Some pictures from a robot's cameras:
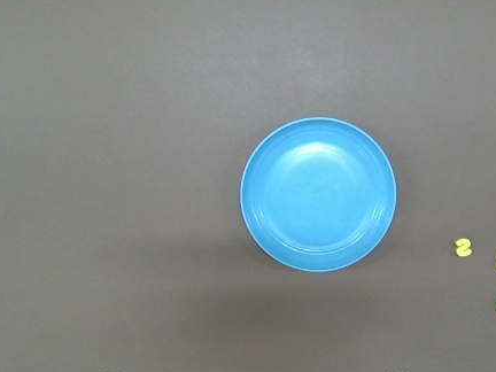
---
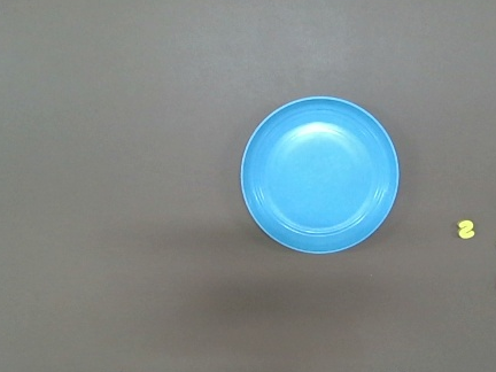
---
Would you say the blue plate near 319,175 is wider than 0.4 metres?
No
